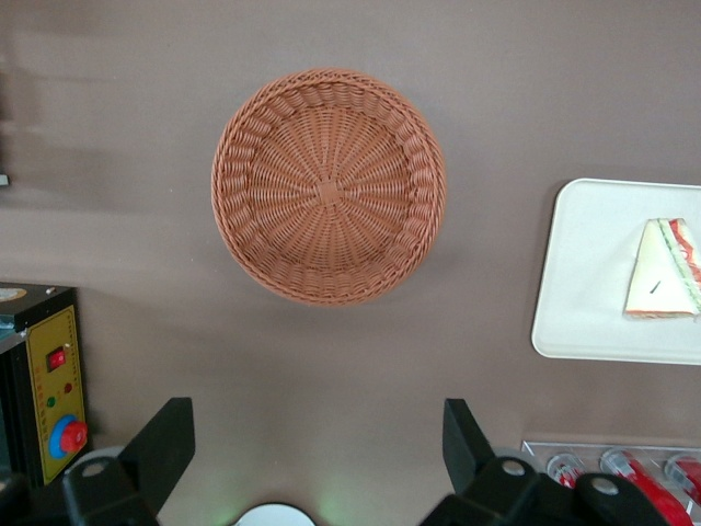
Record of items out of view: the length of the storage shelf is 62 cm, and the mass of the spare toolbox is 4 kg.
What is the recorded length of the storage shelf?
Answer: The recorded length of the storage shelf is 62 cm.
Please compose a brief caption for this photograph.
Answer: A robot gripper's view of a tabletop with several everyday objects.
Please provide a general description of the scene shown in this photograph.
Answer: A round woven basket rests on a plain greyish surface, with a white rectangular tray holding a wedge-shaped sandwich to its right. A black and yellow device with red and blue controls stands at the left edge, and red and silver cylindrical items lie in a clear container at the lower right. Dark gripper parts are visible along the bottom of the view.
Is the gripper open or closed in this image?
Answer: The gripper is open, with a wide gap between its two dark fingers.
